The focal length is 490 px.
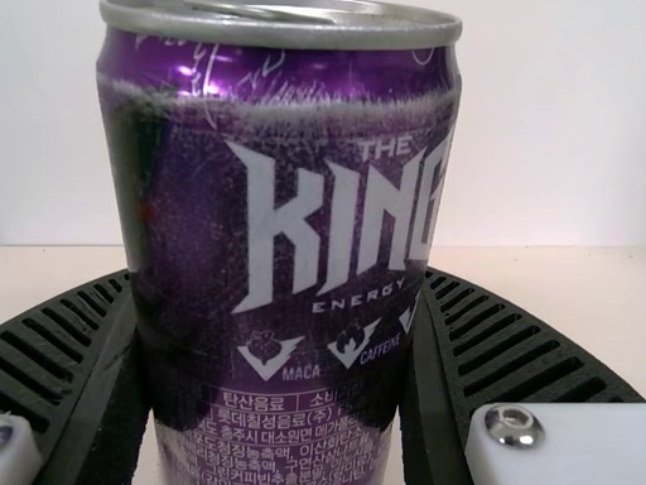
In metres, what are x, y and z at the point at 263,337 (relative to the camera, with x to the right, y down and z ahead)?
(-0.009, 0.015, 0.076)

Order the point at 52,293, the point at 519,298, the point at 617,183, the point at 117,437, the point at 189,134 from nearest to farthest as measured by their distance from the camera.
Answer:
the point at 189,134 → the point at 117,437 → the point at 52,293 → the point at 519,298 → the point at 617,183

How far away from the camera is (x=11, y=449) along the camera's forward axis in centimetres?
6.3

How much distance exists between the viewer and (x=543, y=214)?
0.323 metres

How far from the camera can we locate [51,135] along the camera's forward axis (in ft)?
0.855

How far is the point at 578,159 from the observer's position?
30.7cm

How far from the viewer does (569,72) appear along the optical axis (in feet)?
0.911

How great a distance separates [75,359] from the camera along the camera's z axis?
0.297ft

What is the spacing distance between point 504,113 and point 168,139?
0.261 meters

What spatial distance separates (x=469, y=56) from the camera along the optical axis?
0.874 feet

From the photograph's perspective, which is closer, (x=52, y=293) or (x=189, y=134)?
(x=189, y=134)

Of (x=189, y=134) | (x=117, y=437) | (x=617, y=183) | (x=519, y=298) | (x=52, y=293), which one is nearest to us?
(x=189, y=134)

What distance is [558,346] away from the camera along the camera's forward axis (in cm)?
9.0

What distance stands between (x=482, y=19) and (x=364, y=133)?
232 millimetres

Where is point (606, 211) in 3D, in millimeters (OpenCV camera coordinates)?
(188, -20, 328)

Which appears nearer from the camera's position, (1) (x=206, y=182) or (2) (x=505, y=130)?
(1) (x=206, y=182)

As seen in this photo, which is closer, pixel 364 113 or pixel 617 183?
pixel 364 113

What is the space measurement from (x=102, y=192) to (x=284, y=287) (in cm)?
24.3

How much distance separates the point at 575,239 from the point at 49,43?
0.336 meters

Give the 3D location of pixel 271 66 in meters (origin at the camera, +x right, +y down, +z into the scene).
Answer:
(-0.006, -0.021, 0.059)

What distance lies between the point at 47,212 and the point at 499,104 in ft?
0.881

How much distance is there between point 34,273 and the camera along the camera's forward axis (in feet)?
0.826

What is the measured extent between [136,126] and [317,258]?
3.1cm
